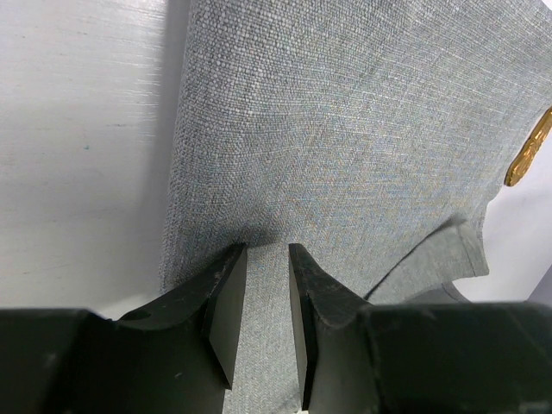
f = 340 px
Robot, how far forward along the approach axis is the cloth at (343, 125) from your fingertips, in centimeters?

3.9 cm.

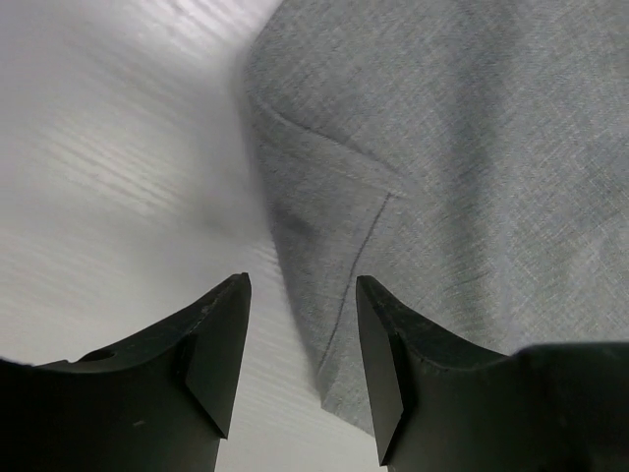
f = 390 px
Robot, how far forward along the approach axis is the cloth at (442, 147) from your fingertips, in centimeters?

5.8 cm.

